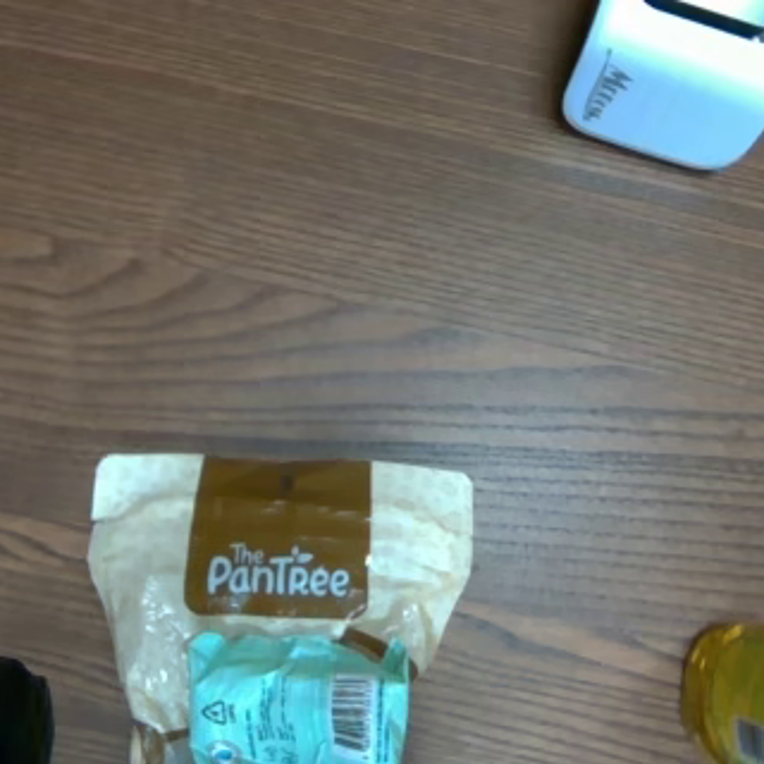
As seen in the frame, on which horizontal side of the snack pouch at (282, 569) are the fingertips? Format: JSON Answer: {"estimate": "right"}
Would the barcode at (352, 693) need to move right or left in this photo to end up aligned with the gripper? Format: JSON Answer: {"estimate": "right"}
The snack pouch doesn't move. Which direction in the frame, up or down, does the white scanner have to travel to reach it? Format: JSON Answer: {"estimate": "down"}
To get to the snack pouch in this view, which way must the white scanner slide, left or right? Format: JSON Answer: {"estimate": "left"}
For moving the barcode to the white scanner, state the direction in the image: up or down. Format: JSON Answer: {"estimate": "up"}
